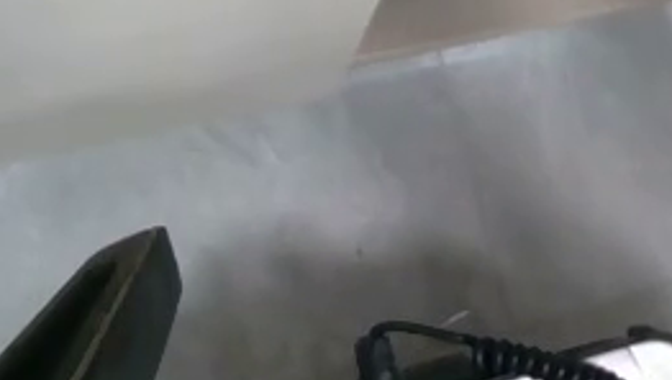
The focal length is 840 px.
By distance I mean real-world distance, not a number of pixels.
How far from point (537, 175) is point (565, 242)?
0.067 metres

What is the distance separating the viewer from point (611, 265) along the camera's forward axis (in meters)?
0.756

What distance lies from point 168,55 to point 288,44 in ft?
0.241

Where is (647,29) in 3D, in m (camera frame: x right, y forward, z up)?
(0.298, 0.792, 0.154)

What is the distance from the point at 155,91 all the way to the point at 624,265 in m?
0.461

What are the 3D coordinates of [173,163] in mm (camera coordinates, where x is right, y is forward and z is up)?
(-132, 715, 20)

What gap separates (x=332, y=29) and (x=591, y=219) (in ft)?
1.225

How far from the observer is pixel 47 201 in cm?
69.6

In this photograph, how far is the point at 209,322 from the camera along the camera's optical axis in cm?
70.2

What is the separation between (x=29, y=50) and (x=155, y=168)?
0.307 meters

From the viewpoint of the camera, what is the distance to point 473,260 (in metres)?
0.740

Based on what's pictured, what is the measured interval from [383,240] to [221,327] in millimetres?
156

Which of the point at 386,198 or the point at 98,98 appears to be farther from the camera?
the point at 386,198

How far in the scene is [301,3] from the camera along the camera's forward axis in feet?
1.460

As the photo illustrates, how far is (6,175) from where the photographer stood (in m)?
0.695

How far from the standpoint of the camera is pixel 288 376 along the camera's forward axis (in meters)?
0.705

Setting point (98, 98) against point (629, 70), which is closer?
point (98, 98)

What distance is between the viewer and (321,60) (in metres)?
0.549

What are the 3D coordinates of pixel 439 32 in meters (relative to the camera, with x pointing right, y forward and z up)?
(0.078, 0.626, 0.115)

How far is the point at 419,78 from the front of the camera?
2.488 feet
